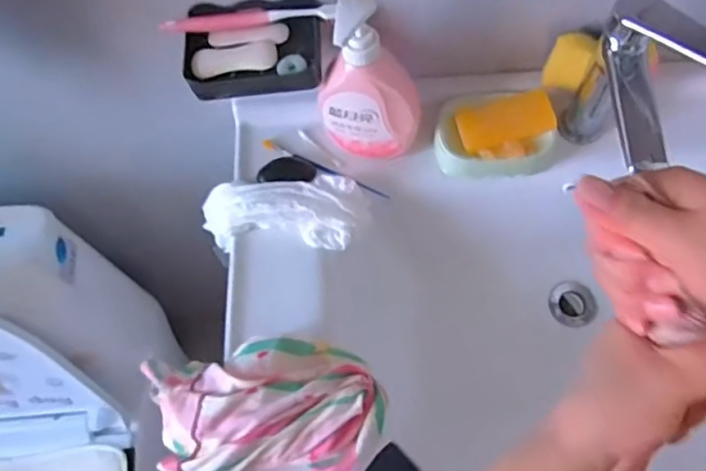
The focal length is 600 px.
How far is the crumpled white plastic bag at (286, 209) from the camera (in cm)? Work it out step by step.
Edge pixels: (203, 217), (367, 212)
Physical size ≈ 18.0 cm
Size in the image = √((367 - 203)² + (217 - 212)²) = 164 px
Depth = focal length · physical size / size in the image = 600 · 18.0 / 164 = 65.9 cm
